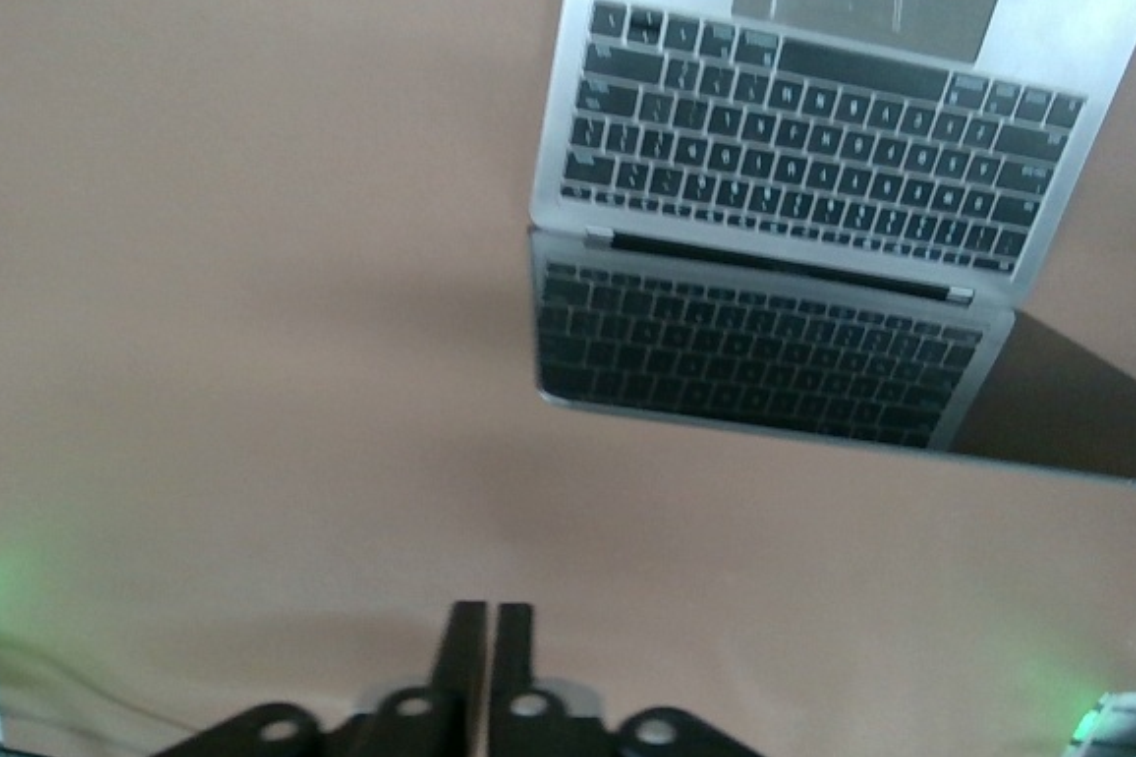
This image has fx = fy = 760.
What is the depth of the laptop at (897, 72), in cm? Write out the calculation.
Actual size: about 30.1 cm
Opposite edges: (560, 16), (1107, 107)
Apparent size = sqrt((1107 - 560)^2 + (107 - 16)^2) = 555 px
Depth = focal length * actual size / apparent size = 760 * 30.1 / 555 = 41.2 cm
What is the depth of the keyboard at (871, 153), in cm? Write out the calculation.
Actual size: about 27.1 cm
Opposite edges: (577, 97), (1048, 187)
Apparent size = sqrt((1048 - 577)^2 + (187 - 97)^2) = 480 px
Depth = focal length * actual size / apparent size = 760 * 27.1 / 480 = 42.9 cm
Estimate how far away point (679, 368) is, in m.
0.28
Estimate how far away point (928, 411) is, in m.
0.28
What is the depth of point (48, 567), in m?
0.49
